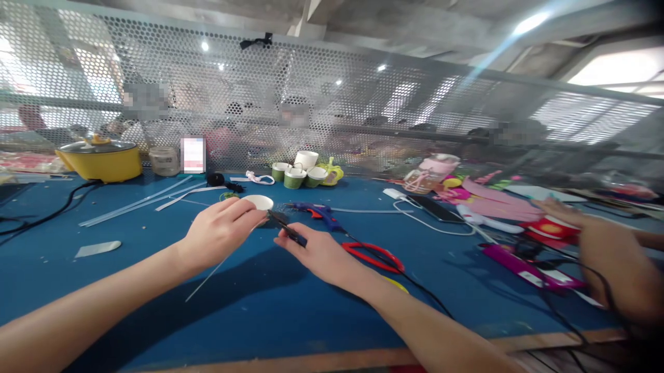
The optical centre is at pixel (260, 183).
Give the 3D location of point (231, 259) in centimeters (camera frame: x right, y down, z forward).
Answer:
(-5.2, 17.8, 29.1)

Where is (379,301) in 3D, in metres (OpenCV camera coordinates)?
(0.127, 0.167, 0.176)

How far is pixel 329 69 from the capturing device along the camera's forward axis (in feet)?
25.484

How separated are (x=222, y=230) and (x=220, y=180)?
376mm

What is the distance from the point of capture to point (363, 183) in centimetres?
66.9

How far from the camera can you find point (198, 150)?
58.5 centimetres

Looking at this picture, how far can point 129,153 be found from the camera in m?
0.472

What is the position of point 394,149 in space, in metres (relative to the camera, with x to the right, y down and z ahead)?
(0.794, -0.267, 0.974)

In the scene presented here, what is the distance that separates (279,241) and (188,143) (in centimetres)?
52.2

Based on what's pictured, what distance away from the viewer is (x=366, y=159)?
0.985 meters

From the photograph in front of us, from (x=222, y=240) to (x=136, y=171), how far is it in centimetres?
51.1

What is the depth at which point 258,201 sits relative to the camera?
1.165ft

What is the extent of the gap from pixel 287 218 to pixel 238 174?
1.036ft

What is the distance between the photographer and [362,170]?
0.831 m

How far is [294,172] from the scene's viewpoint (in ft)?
1.783

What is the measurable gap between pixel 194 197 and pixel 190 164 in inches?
7.20

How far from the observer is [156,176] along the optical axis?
558 mm

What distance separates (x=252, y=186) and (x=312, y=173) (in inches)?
8.22
